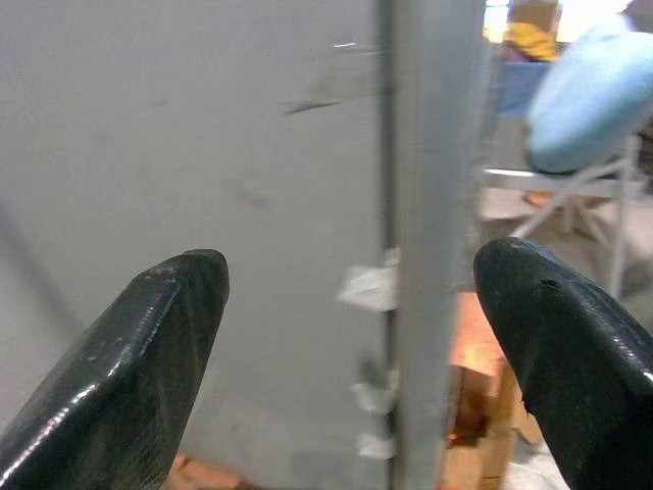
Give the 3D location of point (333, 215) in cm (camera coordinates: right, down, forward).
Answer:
(0.4, -1.7, 25.9)

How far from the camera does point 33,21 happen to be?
265 mm

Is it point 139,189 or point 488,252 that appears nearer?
point 488,252

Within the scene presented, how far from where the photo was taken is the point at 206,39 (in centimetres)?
22.2

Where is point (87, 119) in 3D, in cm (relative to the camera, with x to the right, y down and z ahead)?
(-17.4, -8.9, 30.0)

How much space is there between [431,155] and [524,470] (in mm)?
874

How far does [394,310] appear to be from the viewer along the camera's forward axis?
0.29 meters

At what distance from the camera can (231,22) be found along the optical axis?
0.21 meters

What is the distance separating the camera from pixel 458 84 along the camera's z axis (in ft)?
0.62

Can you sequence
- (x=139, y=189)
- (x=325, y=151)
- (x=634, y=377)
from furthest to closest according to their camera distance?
1. (x=139, y=189)
2. (x=325, y=151)
3. (x=634, y=377)

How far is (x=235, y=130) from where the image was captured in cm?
25.0

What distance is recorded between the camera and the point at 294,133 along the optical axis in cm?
23.4

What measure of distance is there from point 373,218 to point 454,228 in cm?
4.7

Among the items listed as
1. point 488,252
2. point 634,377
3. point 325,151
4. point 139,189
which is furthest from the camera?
point 139,189

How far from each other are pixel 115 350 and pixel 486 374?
0.84 metres

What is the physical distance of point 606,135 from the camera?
81.8cm

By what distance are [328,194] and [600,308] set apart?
194mm

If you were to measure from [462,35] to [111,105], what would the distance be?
23.0 centimetres

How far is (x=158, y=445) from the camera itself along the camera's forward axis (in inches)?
2.64

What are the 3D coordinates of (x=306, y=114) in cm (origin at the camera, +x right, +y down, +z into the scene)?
(-1.1, -6.9, 22.4)

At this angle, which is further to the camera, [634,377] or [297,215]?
[297,215]

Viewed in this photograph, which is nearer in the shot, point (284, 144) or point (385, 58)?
point (385, 58)

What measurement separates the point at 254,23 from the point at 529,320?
193mm
